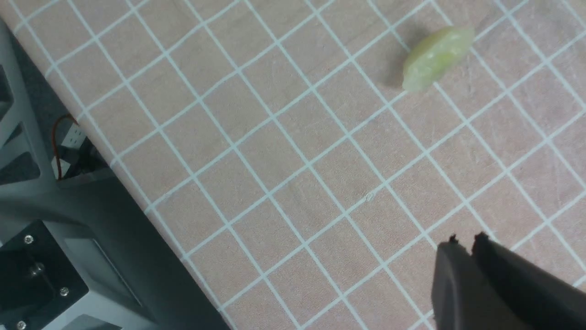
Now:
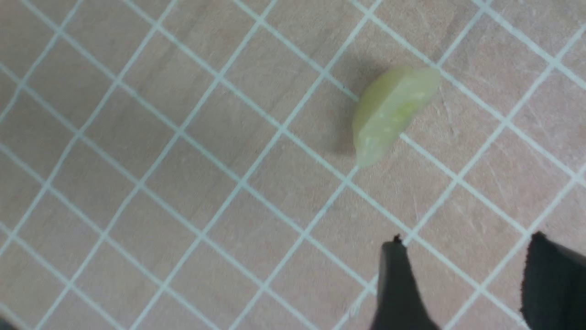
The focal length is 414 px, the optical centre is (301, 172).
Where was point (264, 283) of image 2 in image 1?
[309, 161]
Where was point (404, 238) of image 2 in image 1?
[419, 154]
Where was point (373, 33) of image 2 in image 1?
[430, 11]
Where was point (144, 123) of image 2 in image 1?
[253, 30]
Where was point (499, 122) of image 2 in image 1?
[502, 90]
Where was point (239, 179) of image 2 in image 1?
[310, 85]
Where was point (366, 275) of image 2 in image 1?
[385, 174]
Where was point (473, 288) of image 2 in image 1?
[460, 201]
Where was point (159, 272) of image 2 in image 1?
[233, 135]
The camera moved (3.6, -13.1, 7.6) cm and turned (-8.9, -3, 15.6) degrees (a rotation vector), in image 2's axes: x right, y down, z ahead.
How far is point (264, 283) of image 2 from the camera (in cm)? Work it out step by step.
Match in image 1: (309, 161)
Lens distortion: small
Corrected for the turn = (309, 161) rotated by (8.9, 3, -15.6) degrees = (319, 92)
Parallax in y = 92 - 283 = -191 px
Pixels from centre = 92 - 172 = -80 px
Depth = (focal length * move down - pixels from centre * move ahead) / parallax = (414 * (-13.1) - (-80) * 7.6) / (-191) = (-5423.4 - (-608)) / (-191) = -4815.4 / (-191) = 25.2 cm
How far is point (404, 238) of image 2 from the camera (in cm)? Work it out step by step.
Match in image 1: (419, 154)
Lens distortion: small
Corrected for the turn = (419, 154) rotated by (8.9, 3, -15.6) degrees = (427, 53)
Parallax in y = 53 - 238 = -185 px
Pixels from centre = 53 - 172 = -119 px
Depth = (focal length * move down - pixels from centre * move ahead) / parallax = (414 * (-13.1) - (-119) * 7.6) / (-185) = (-5423.4 - (-904.4)) / (-185) = -4519 / (-185) = 24.4 cm
